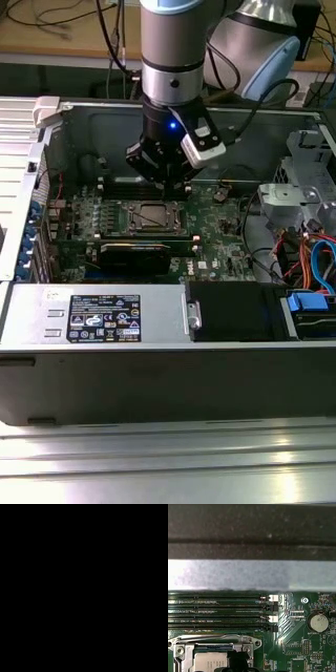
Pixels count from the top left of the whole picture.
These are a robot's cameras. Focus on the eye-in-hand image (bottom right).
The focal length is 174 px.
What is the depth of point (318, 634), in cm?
19.1
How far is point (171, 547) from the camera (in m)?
0.04
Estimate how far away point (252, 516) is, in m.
0.04
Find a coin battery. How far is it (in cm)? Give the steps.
Pixel: (318, 623)
Edge pixels: (307, 619), (328, 624)
Size in the image = √((328 - 307)² + (624 - 619)²) = 22 px
Physical size ≈ 2.3 cm
Distance = focal length × physical size / size in the image = 174 × 2.3 / 22 = 18.2 cm
